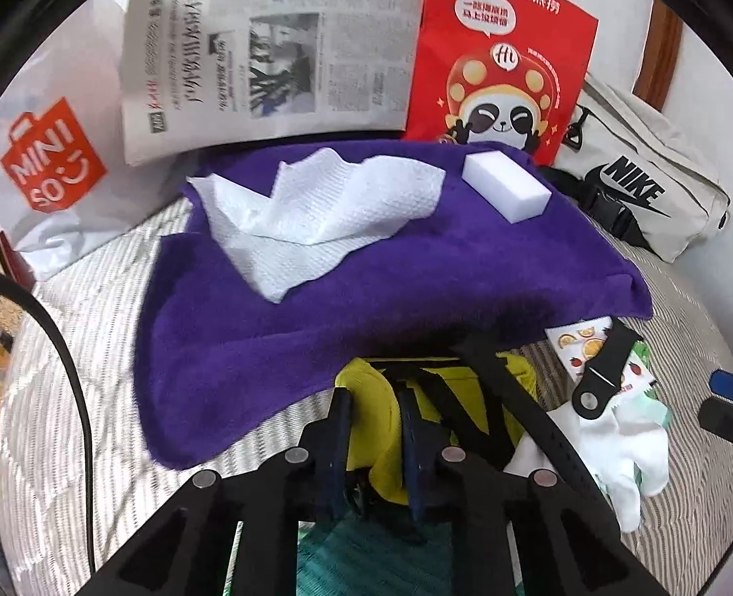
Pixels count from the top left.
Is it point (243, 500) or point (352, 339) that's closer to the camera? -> Point (243, 500)
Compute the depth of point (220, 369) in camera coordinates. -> 11.5 centimetres
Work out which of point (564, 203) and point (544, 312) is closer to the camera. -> Point (544, 312)
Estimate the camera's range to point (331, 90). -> 23.1 centimetres
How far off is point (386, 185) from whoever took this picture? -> 17.6 centimetres
